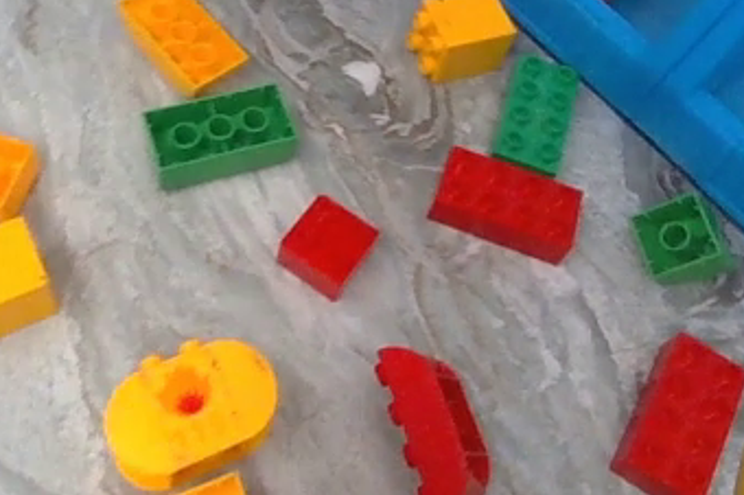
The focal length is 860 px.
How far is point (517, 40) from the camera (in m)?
0.457
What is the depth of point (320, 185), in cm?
39.8
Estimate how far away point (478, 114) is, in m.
0.430
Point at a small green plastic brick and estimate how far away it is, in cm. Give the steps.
Pixel: (208, 139)
Edge pixels: (154, 153), (292, 118)
Size in pixels = √((292 - 154)² + (153 - 118)²) = 142 px
Real size ≈ 6.4 cm
Distance from the camera = focal length × real size / size in pixels = 860 × 6.4 / 142 = 38.8 cm
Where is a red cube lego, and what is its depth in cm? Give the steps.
Pixel: (675, 434)
Edge pixels: (636, 403), (722, 441)
Size in pixels = √((722 - 636)² + (441 - 403)²) = 94 px
Real size ≈ 3.5 cm
Distance from the camera = focal length × real size / size in pixels = 860 × 3.5 / 94 = 32.0 cm
